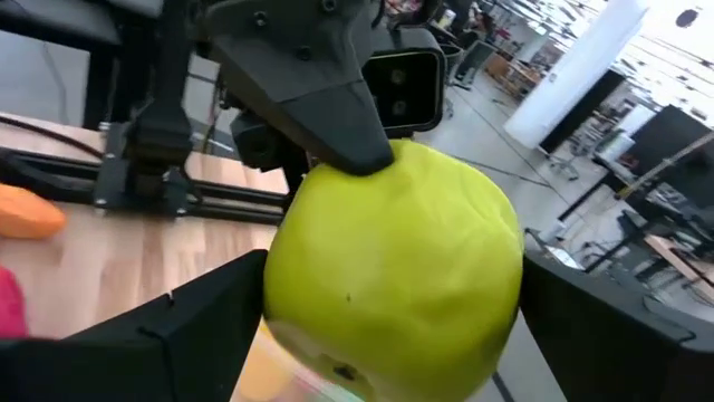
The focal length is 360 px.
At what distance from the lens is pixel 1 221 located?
0.413m

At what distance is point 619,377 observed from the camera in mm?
68

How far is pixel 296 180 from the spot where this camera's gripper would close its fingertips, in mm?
95

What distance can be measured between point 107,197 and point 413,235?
57.5cm

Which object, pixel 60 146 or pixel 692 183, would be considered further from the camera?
pixel 692 183

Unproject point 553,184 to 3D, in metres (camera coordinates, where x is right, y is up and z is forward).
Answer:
(2.573, 0.230, 4.706)

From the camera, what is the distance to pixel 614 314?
69mm

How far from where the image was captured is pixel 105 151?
1.890 feet

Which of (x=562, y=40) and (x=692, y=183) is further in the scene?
(x=562, y=40)

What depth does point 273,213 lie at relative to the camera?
0.695 meters

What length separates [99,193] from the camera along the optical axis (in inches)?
20.32

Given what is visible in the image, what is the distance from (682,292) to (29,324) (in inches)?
129.95

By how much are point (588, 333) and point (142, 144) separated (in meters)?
0.530

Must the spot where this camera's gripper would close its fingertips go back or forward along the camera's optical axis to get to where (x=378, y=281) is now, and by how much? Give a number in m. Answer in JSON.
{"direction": "back", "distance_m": 0.028}

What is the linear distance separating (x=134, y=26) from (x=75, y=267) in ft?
1.910

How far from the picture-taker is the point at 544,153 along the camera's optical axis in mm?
5146

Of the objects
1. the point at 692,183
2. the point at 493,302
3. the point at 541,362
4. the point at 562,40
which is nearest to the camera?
the point at 493,302

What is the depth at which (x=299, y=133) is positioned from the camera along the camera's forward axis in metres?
0.103

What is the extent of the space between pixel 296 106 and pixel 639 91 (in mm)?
5438

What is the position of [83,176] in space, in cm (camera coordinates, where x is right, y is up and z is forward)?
(-41.3, 3.8, 53.9)

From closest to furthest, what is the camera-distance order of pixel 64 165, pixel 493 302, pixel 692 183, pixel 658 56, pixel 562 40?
1. pixel 493 302
2. pixel 64 165
3. pixel 692 183
4. pixel 658 56
5. pixel 562 40

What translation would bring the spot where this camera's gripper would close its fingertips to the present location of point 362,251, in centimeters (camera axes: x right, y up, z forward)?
(-0.9, 0.7, -2.5)

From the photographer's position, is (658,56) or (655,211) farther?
(658,56)

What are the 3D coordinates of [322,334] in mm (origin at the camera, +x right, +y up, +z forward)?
(-8, -30, 83)

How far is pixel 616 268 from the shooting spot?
9.292 ft

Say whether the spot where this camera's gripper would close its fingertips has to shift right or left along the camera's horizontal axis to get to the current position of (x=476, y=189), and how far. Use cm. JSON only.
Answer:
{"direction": "right", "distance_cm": 2.1}

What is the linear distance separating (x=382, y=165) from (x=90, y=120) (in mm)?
1199
